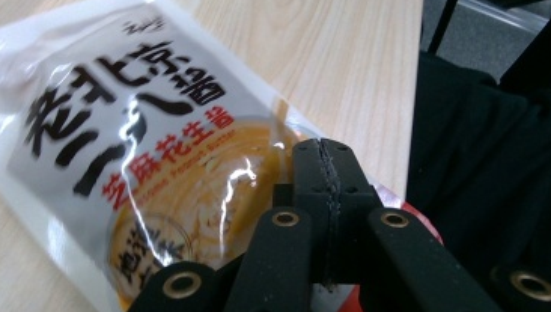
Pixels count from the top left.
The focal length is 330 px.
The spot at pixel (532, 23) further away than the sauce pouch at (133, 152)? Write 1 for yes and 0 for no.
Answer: 1
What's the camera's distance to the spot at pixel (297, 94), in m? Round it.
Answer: The camera is 0.14 m from the spot at pixel (297, 94).
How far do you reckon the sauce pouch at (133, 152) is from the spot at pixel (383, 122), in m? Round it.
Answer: About 0.10 m.
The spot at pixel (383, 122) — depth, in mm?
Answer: The camera is 138 mm from the spot at pixel (383, 122).
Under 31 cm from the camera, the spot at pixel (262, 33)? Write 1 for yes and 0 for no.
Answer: 1
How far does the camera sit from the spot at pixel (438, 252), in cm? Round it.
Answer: It's 6 cm away.
